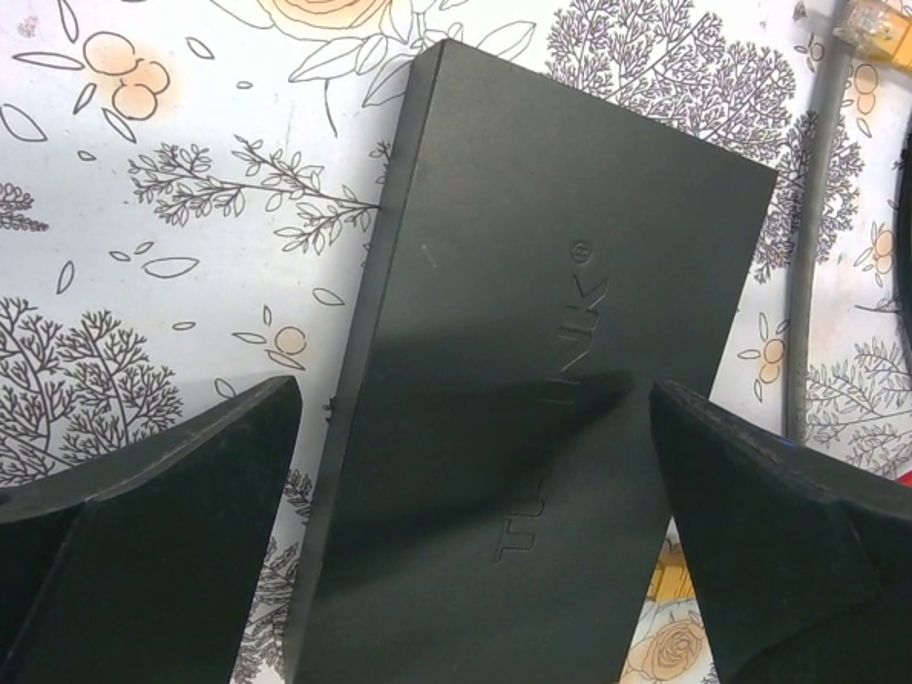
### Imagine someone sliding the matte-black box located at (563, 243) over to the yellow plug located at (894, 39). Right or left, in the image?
right

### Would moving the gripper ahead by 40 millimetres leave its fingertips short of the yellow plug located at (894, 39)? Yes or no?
yes

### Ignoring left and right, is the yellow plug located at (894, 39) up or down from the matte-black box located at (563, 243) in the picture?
up

